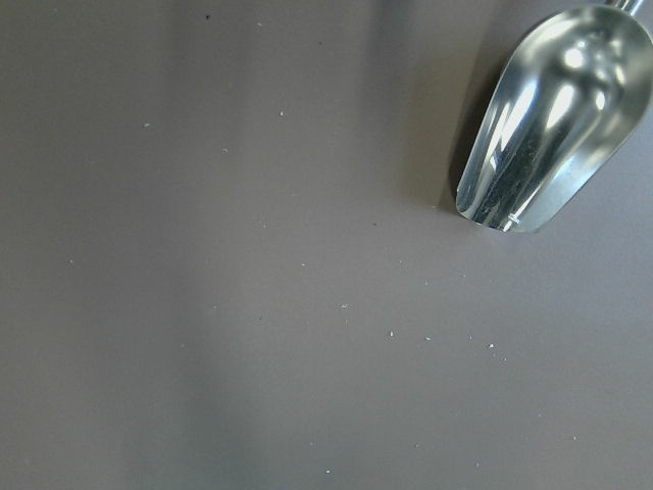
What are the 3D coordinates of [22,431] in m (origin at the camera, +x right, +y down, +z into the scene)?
(-0.211, 0.130, 0.325)

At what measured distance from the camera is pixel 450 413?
371mm

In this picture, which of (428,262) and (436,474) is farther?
(436,474)

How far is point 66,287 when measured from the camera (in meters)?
0.307

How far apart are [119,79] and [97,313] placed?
0.151 metres

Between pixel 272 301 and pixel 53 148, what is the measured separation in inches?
6.58

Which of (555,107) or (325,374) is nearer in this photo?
(555,107)

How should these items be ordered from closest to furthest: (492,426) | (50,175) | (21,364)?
(50,175)
(21,364)
(492,426)

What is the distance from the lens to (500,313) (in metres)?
0.357

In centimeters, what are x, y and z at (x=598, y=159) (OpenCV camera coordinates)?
(17.4, -5.4, 30.4)

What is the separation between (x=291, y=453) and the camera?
1.176 feet

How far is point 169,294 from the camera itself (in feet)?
1.041

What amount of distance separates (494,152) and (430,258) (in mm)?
85

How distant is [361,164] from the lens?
1.034ft

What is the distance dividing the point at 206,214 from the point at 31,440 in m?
0.202

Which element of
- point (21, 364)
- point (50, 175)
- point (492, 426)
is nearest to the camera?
point (50, 175)

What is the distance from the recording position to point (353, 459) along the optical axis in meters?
0.368

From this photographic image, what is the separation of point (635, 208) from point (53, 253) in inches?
16.13

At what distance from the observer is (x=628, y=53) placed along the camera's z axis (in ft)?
0.938

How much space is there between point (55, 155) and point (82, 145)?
17 mm

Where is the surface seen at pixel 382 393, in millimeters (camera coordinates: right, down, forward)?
(41, 114, 358)

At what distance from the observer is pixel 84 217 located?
298 millimetres

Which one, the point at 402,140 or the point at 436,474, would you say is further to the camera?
the point at 436,474
